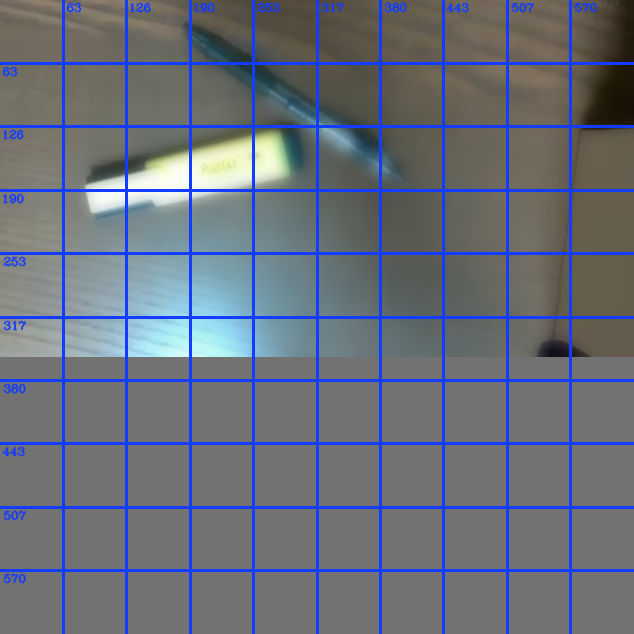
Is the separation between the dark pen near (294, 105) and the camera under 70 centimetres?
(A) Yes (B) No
A

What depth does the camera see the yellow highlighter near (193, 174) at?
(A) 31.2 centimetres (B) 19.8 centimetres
A

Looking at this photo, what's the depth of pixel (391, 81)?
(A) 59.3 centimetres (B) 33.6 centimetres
B

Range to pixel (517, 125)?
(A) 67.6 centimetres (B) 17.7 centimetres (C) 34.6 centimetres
C

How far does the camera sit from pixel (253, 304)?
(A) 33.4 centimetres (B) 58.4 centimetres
A

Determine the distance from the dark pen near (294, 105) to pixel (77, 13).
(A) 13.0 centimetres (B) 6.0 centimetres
A

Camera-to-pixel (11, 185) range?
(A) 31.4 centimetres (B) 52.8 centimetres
A

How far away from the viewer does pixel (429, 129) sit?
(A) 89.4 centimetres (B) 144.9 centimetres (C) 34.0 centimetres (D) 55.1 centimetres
C

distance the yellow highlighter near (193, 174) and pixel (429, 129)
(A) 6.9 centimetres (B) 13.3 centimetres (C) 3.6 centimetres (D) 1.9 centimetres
B

